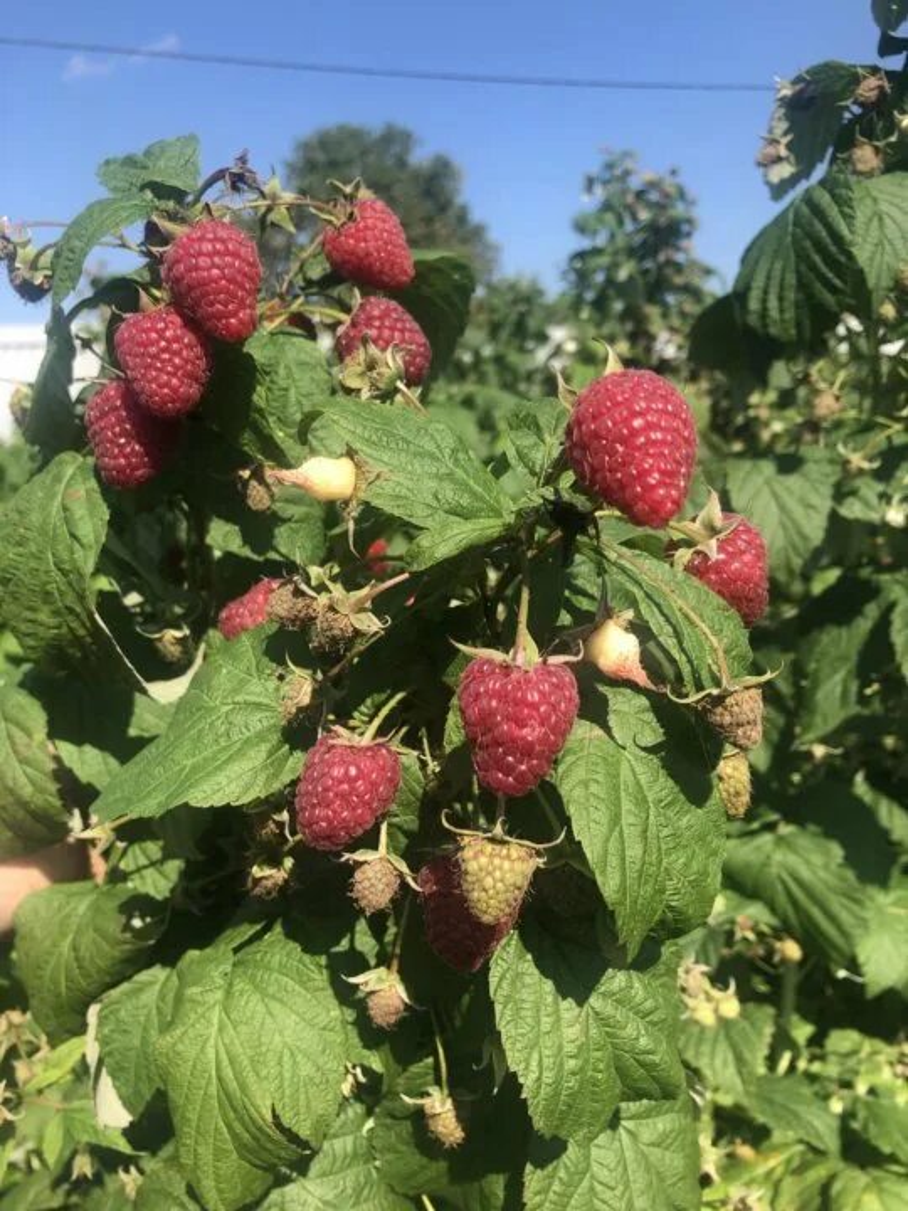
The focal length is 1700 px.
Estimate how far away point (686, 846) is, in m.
0.319
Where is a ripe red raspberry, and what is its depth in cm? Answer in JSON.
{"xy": [633, 444], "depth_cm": 29.1}
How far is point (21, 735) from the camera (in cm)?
42.8
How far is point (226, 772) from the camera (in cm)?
34.1
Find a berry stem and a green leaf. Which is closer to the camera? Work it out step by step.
Berry stem: at (439, 1055), depth ≈ 37.4 cm
Green leaf: at (641, 833), depth ≈ 31.1 cm
Depths: 31.1 < 37.4
Answer: green leaf
